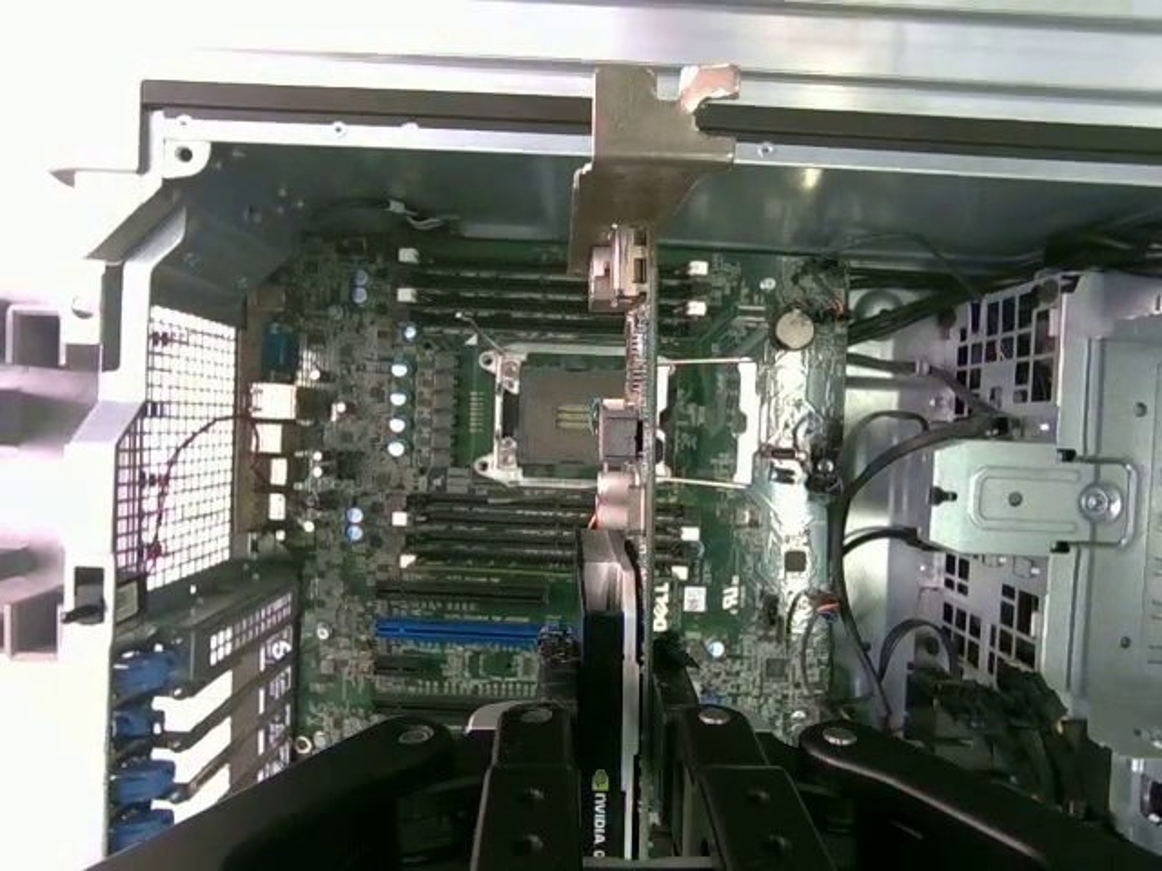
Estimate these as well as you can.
Is the grey bracket at x=1006, y=498's width under 3 cm?
Nope.
Depth-wise, the motherboard or the grey bracket at x=1006, y=498: which comes first? Tell me briefly.
The closer one is the grey bracket.
What is the longest measurement of the grey bracket at x=1006, y=498? Tell me briefly.
around 8.6 cm
